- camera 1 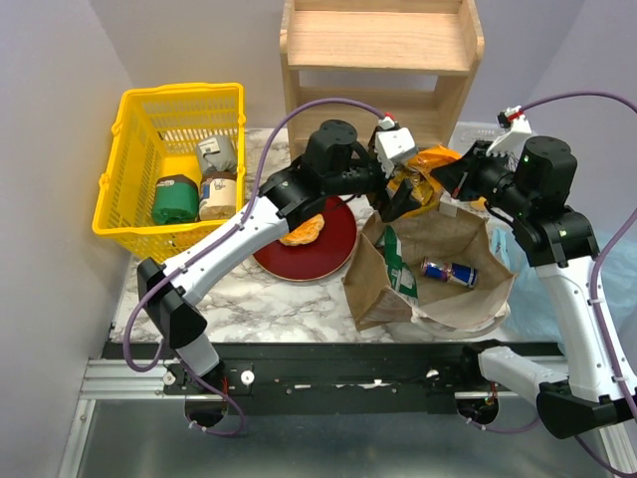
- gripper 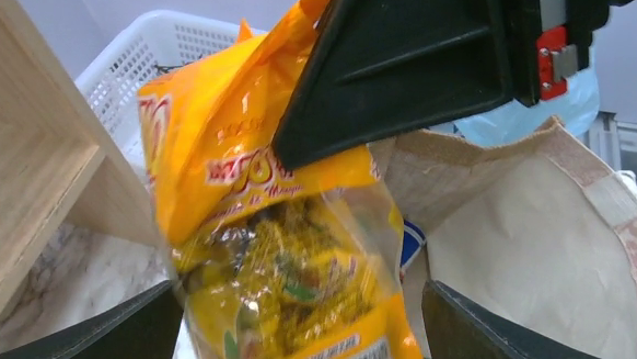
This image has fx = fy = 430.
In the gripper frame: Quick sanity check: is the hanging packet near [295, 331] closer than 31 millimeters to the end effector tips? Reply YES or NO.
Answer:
YES.
